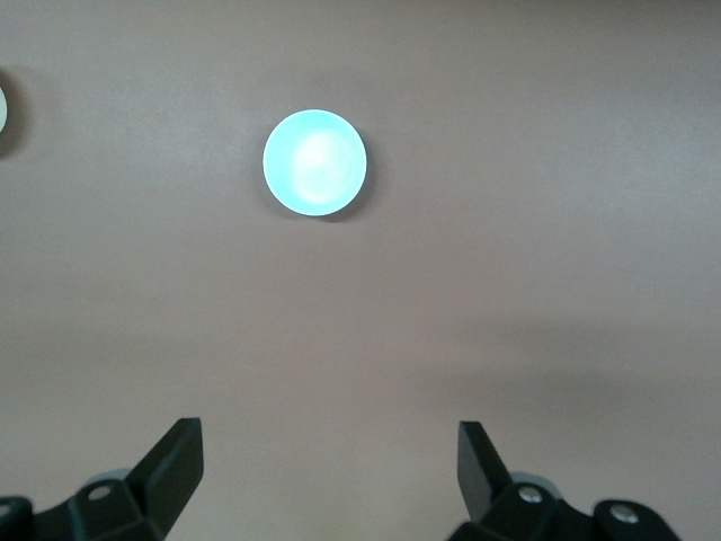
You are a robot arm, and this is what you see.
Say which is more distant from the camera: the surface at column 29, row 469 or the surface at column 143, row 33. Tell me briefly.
The surface at column 29, row 469, I'd say.
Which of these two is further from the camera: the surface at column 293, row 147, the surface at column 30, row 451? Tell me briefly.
The more distant is the surface at column 30, row 451.
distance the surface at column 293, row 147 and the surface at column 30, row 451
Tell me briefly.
Around 22.5in.
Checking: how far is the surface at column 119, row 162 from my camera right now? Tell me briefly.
Approximately 21.8in.
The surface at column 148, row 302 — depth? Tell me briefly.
Looks like 22.8in.
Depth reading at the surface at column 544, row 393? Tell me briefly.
Maybe 22.6in.
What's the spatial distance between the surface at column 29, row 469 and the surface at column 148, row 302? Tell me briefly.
Approximately 12.3in.
